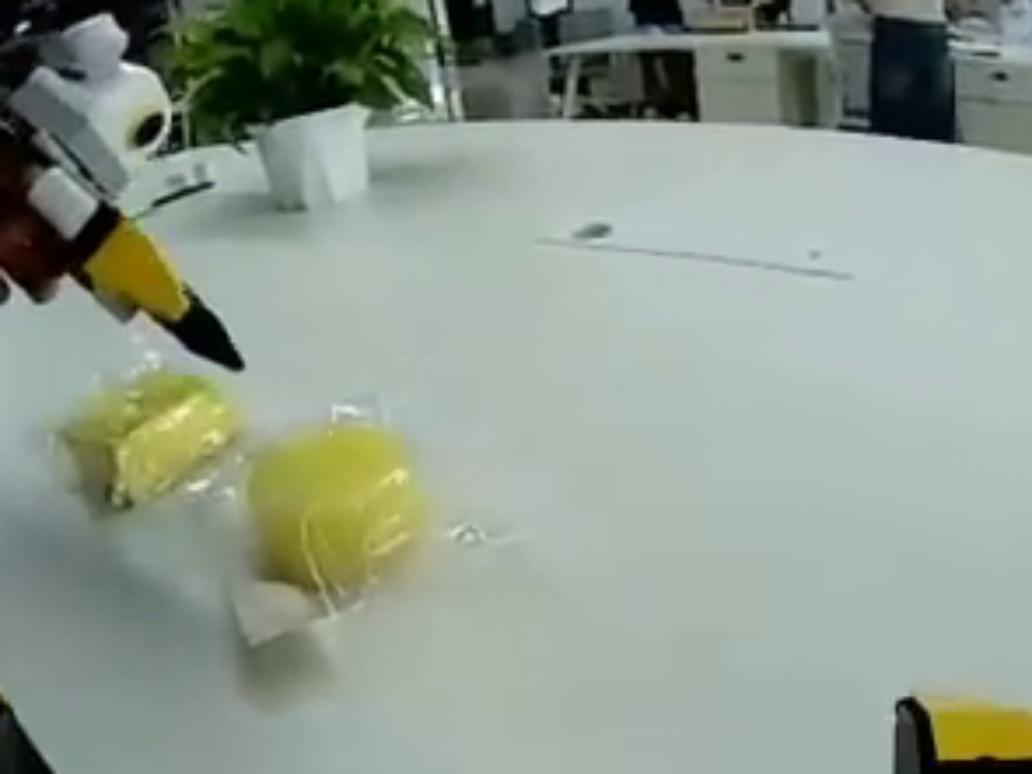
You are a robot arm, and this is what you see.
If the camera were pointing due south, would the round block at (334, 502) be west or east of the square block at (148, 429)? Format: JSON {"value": "west"}
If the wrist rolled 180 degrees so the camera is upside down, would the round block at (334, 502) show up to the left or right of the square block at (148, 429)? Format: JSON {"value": "left"}
